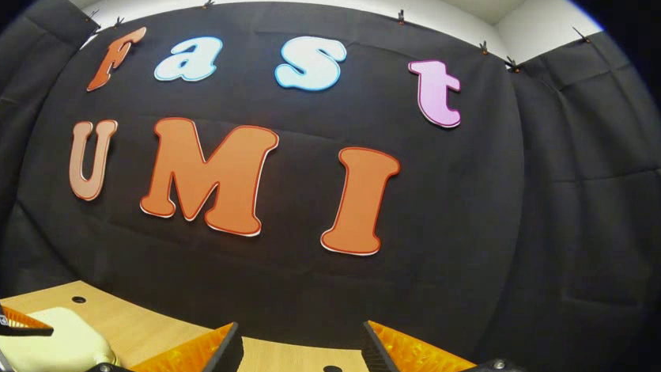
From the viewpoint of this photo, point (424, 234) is 67 cm away.
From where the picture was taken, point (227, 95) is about 63 cm away.
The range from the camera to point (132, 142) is 59 cm.
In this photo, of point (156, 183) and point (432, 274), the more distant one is point (432, 274).
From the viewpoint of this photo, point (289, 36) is 66 cm away.
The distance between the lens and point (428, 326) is 67 cm.
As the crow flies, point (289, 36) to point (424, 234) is 75 cm.
